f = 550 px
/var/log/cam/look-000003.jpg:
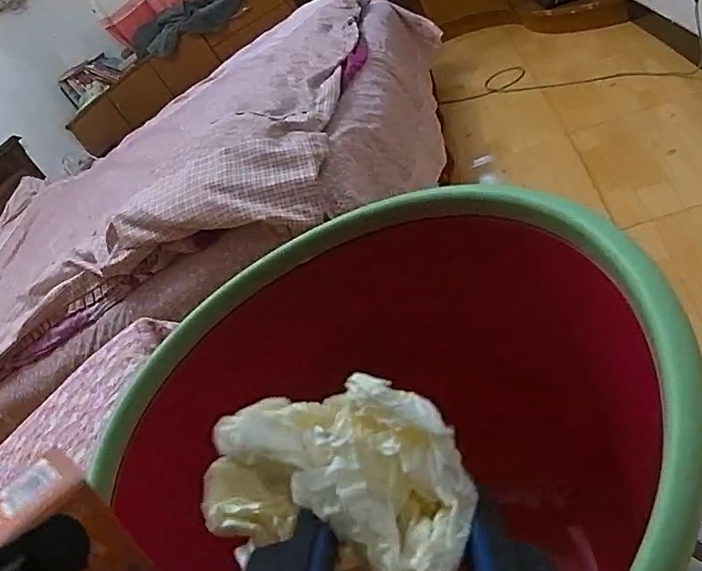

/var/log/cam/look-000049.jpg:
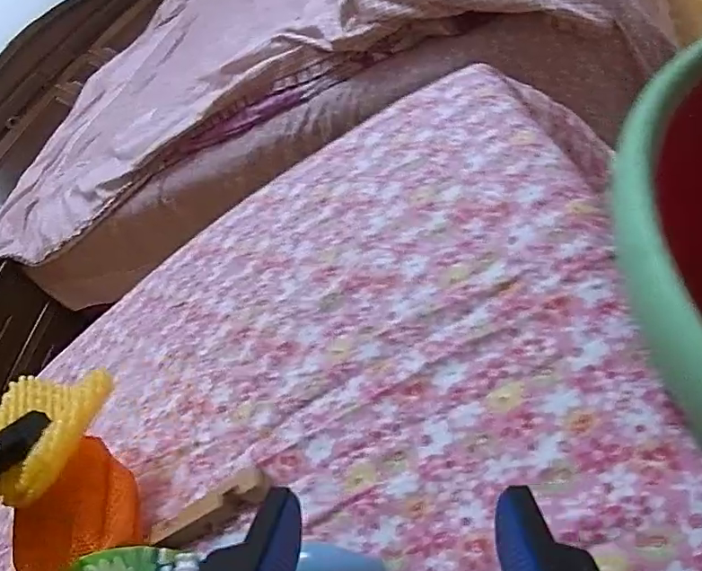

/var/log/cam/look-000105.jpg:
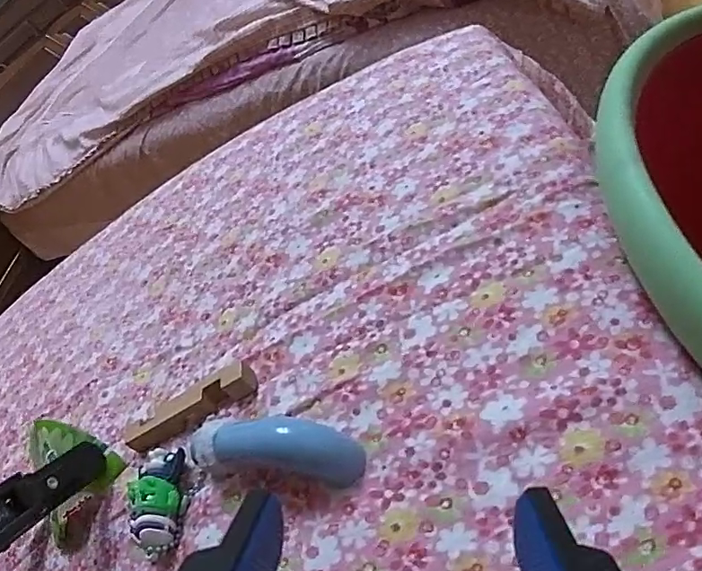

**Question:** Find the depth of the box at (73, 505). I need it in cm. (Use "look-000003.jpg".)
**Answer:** about 14.3 cm

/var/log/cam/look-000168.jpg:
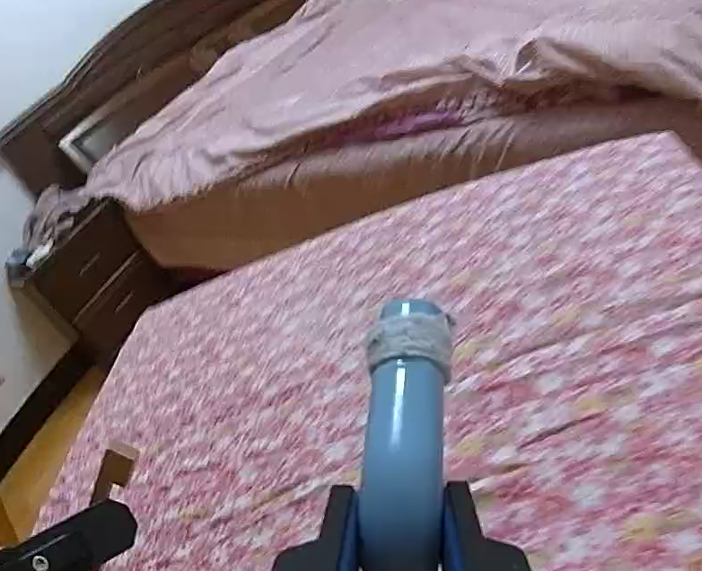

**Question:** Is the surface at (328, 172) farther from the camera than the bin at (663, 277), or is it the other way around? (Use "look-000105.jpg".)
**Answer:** the surface at (328, 172)

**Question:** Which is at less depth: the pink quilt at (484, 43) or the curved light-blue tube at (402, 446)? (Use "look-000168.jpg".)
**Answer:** the curved light-blue tube

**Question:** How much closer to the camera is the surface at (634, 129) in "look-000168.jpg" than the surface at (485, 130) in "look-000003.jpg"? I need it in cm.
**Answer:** 98.8 cm

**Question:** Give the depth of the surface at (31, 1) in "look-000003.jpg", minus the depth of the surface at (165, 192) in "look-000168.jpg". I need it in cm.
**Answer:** 141.7 cm

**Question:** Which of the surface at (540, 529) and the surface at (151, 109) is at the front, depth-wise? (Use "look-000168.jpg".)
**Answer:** the surface at (540, 529)

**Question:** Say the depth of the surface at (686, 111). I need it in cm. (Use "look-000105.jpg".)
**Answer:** about 21.5 cm

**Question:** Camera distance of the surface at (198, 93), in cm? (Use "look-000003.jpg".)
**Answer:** about 185.2 cm

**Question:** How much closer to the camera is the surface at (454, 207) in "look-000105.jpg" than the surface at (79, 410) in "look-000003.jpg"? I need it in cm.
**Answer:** 13.2 cm

